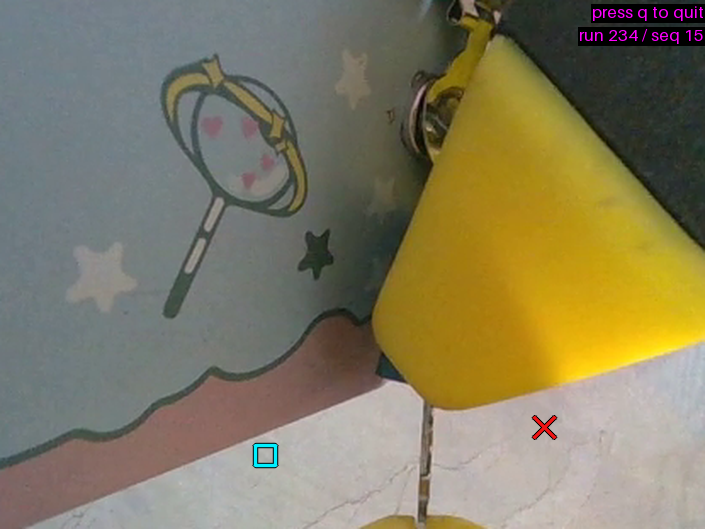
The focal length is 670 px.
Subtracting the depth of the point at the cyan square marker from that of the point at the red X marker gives 8 cm.
